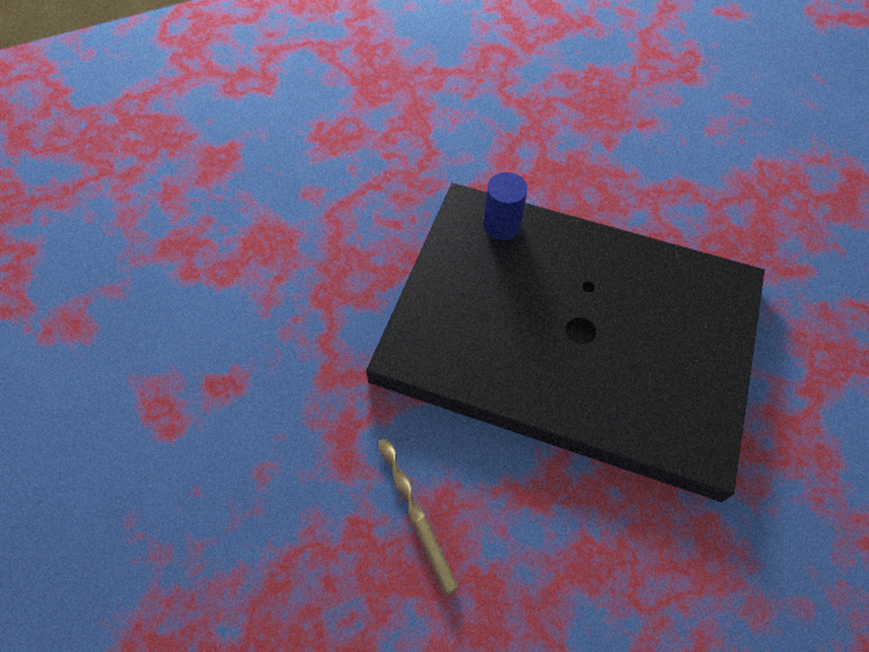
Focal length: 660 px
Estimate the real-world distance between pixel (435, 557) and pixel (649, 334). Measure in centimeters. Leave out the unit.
12
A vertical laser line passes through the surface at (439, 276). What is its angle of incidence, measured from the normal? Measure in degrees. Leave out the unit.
0
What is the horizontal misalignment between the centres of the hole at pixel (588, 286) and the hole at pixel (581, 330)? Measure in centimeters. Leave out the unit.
2
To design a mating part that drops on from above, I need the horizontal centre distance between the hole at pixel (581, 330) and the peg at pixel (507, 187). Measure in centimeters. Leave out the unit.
6
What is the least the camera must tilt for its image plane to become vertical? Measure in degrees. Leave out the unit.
61
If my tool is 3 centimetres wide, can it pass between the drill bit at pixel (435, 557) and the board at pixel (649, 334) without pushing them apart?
no
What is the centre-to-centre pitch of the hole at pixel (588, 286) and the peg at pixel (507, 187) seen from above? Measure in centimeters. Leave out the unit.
5
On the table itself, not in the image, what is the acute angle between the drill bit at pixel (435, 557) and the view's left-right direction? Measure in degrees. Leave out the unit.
65
